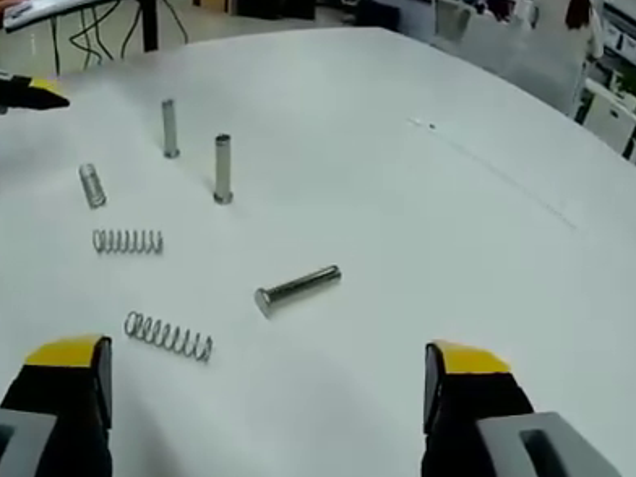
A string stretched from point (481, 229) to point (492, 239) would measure 15 millimeters.
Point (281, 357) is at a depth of 193 millimeters.
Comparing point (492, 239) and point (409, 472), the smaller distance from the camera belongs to point (409, 472).
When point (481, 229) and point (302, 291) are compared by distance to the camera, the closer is point (302, 291).
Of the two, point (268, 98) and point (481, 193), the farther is point (268, 98).
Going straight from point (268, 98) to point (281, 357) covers 355 millimeters.
